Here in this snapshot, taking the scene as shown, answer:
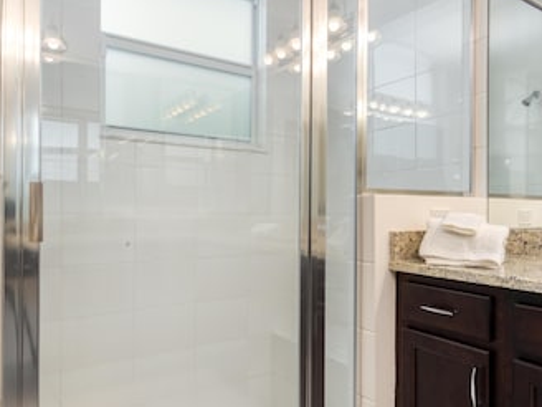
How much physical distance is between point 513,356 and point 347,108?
3.28 feet

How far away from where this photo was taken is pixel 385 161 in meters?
1.75

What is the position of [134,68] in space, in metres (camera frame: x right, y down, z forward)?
(-0.51, -0.52, 1.66)

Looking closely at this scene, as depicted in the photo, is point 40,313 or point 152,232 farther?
point 152,232

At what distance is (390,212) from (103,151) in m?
1.05

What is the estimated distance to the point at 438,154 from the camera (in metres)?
1.86

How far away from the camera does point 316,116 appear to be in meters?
1.49

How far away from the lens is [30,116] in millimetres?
1047

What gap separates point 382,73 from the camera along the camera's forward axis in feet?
6.04

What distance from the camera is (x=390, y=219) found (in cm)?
147

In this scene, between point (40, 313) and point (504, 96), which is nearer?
point (40, 313)

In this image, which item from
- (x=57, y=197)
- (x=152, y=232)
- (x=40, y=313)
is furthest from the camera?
(x=152, y=232)

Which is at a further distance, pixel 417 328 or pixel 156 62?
pixel 156 62

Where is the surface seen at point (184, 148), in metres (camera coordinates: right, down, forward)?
(-0.34, -0.23, 1.74)

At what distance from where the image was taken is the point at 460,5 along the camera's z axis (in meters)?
1.85

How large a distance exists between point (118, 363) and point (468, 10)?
2.12 metres

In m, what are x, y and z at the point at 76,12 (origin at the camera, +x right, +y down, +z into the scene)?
(-0.66, -0.66, 1.51)

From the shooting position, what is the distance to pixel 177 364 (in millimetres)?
1803

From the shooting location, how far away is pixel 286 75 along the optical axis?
1.71 meters

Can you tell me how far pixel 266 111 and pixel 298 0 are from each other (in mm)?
449

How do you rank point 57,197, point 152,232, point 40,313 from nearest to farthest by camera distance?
point 40,313 < point 57,197 < point 152,232

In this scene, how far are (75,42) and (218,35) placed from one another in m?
0.59

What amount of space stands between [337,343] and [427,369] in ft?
1.08
